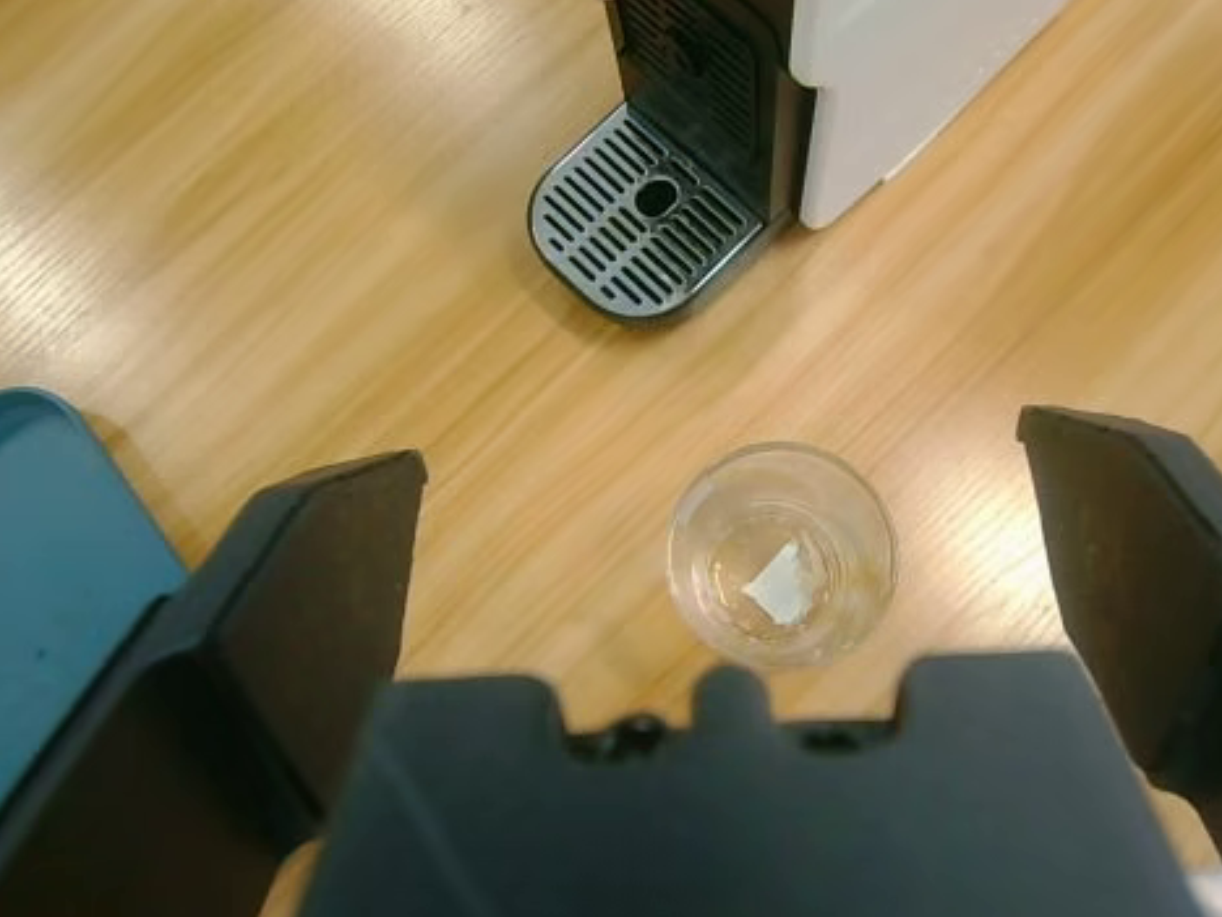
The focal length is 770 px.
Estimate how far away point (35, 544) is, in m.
0.323
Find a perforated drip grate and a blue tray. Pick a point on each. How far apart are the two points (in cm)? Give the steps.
Perforated drip grate: at (635, 228), depth ≈ 32.1 cm
Blue tray: at (19, 555), depth ≈ 32.2 cm
Gap in the image plane ≈ 29.3 cm
Depth gap = 32.2 − 32.1 = 0.1 cm
Distance = √(gap in the image plane² + depth gap²) = √(29.3² + 0.1²) = 29.3 cm
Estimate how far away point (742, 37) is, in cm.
23.9
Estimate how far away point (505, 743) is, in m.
0.053
